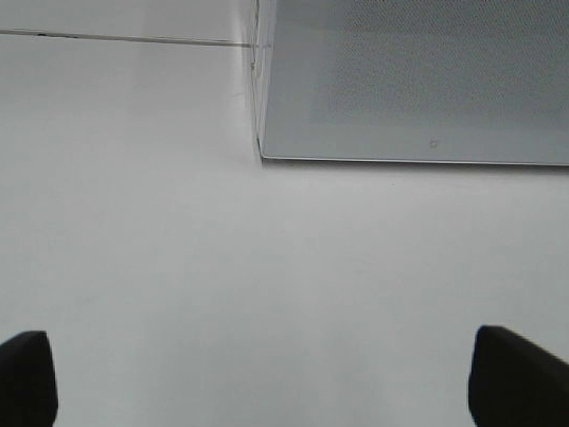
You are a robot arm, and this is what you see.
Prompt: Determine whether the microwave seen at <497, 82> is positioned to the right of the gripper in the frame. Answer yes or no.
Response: Yes.

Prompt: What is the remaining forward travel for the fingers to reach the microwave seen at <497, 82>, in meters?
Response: 0.387 meters.

